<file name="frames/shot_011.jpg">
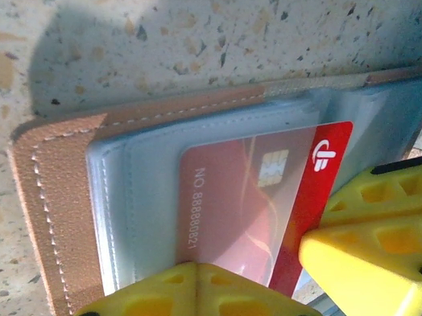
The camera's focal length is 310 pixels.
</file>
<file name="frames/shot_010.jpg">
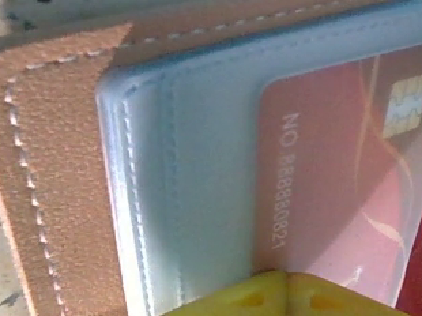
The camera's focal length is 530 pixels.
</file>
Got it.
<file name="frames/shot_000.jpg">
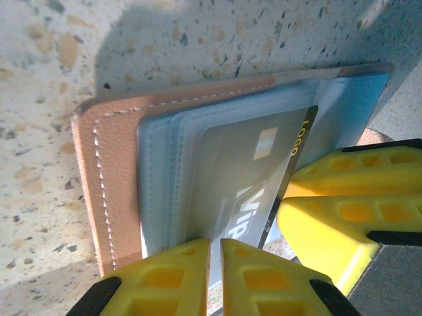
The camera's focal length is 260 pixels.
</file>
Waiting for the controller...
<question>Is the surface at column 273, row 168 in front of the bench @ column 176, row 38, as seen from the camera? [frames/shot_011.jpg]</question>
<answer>No.</answer>
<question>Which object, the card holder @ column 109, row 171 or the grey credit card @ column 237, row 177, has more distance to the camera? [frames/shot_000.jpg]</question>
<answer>The grey credit card.</answer>
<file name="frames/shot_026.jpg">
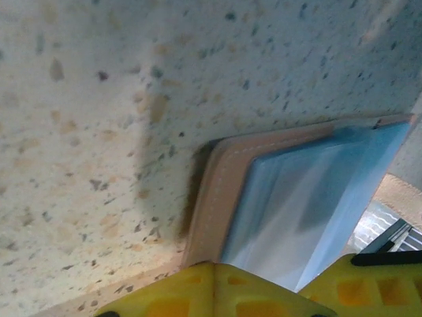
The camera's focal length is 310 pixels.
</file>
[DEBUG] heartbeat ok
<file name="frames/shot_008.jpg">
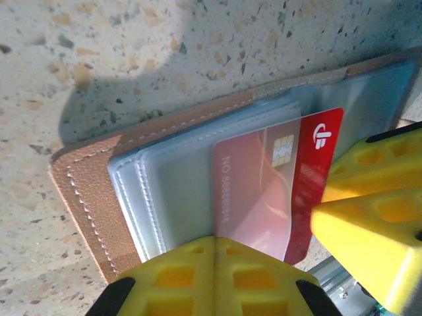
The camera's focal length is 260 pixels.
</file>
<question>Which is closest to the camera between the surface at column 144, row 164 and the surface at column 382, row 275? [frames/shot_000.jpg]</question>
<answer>The surface at column 144, row 164.</answer>
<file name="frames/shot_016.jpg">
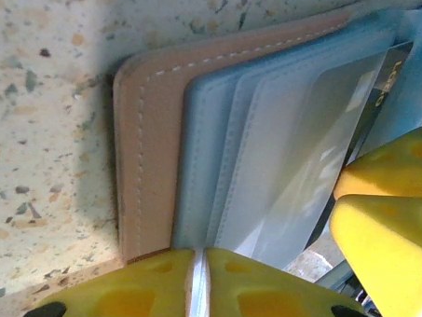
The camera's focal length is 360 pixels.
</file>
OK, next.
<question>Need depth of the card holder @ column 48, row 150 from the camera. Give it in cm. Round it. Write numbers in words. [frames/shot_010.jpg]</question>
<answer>Six centimetres.</answer>
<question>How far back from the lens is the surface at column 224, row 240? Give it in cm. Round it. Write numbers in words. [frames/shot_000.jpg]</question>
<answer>Nine centimetres.</answer>
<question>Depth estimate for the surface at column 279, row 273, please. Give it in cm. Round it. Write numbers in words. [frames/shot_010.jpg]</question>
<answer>Nine centimetres.</answer>
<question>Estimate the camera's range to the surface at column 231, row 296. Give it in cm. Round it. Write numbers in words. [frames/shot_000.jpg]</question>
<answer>Six centimetres.</answer>
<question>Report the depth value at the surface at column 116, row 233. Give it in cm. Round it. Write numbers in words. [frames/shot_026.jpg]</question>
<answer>Seven centimetres.</answer>
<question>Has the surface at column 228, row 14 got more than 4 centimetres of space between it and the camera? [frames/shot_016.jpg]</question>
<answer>Yes.</answer>
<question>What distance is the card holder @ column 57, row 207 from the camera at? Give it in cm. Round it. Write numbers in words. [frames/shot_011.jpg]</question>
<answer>Six centimetres.</answer>
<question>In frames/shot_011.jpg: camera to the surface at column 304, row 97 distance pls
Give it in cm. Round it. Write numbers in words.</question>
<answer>Nine centimetres.</answer>
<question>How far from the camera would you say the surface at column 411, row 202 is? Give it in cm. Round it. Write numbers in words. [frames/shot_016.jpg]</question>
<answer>Eleven centimetres.</answer>
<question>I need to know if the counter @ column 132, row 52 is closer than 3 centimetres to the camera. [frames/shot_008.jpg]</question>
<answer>No.</answer>
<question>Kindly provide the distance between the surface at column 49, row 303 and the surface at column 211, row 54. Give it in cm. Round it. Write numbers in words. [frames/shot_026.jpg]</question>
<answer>Six centimetres.</answer>
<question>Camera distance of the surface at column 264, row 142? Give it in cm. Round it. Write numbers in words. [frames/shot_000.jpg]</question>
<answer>Nine centimetres.</answer>
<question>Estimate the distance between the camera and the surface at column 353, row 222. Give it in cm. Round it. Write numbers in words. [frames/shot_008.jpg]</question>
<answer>Nine centimetres.</answer>
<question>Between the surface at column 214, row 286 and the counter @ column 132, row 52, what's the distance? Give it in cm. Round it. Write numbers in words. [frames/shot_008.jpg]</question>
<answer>Six centimetres.</answer>
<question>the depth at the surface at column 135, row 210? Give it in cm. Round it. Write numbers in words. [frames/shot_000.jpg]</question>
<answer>Seven centimetres.</answer>
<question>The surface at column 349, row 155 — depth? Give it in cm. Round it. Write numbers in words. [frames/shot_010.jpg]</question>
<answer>Eight centimetres.</answer>
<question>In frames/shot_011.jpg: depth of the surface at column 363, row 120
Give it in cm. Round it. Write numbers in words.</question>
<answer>Eleven centimetres.</answer>
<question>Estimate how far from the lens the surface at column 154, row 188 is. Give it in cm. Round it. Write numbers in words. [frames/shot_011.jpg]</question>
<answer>Seven centimetres.</answer>
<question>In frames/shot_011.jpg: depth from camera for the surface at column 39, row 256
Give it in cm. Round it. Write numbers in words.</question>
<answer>Seven centimetres.</answer>
